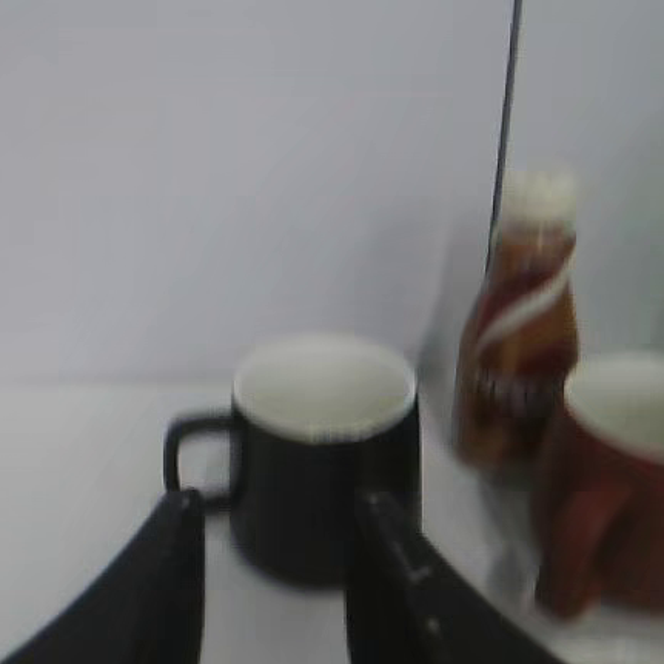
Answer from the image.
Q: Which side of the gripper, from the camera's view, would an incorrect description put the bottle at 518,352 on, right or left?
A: Left
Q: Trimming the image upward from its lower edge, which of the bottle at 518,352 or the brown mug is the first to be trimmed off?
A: The brown mug
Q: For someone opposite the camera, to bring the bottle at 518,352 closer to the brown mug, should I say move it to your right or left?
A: Left
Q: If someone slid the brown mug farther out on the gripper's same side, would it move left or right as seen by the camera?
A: Right
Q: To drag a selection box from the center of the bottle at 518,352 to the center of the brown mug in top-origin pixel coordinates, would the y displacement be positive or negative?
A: Positive
